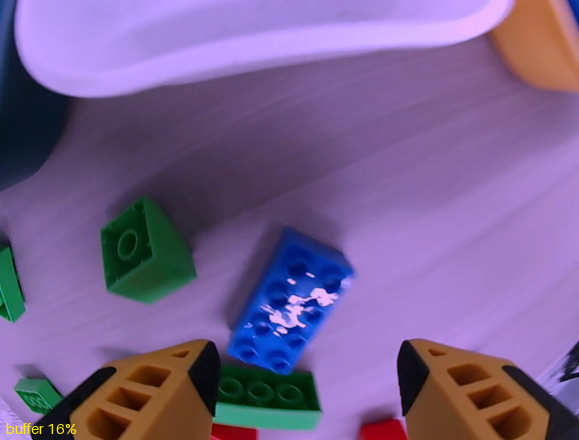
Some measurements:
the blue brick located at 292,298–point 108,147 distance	10 centimeters
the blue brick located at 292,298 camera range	12 centimeters
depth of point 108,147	11 centimeters
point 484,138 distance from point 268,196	12 centimeters
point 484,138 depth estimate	13 centimeters
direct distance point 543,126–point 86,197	26 centimeters
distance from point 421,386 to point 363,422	15 centimeters
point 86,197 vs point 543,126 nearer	Point 86,197
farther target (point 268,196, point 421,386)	Point 268,196
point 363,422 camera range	18 centimeters
